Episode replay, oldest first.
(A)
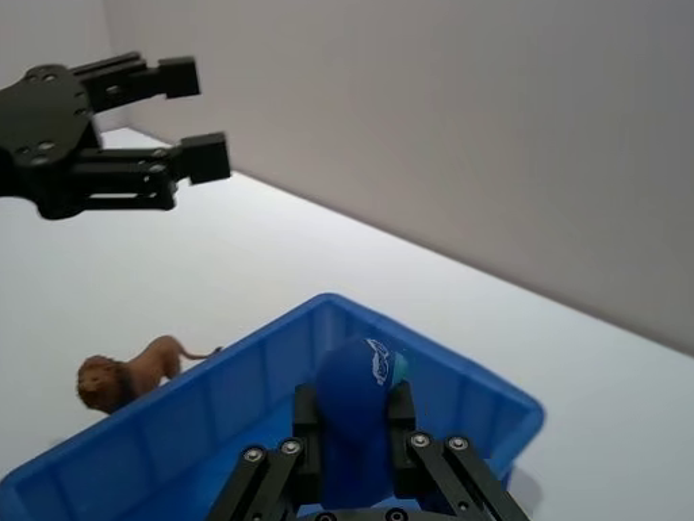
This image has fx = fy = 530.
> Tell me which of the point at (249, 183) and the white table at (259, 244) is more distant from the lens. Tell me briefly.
The point at (249, 183) is further away.
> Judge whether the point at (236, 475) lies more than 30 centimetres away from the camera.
Nope
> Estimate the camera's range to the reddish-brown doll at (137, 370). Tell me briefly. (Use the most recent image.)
It's roughly 35.6 centimetres from the lens.
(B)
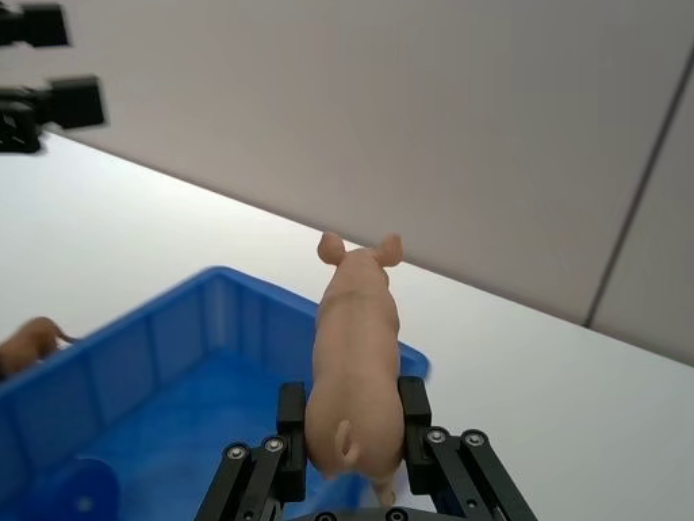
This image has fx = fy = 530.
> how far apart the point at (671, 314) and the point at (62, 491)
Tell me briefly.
~47.1 centimetres
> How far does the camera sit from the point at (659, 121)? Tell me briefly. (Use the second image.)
40.7 centimetres from the camera.
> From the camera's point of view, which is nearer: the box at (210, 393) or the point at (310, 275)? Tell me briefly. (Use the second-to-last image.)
The box at (210, 393).
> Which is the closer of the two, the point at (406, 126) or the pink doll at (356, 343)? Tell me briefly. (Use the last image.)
The pink doll at (356, 343), it seems.
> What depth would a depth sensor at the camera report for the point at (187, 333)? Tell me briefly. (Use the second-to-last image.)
I'd say 47.6 centimetres.
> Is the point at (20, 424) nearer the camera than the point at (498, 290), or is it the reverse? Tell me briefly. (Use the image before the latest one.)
That would be the point at (20, 424).
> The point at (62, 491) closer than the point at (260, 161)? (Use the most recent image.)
Yep
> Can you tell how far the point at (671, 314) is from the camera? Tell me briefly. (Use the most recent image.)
I'd estimate 45.9 centimetres.
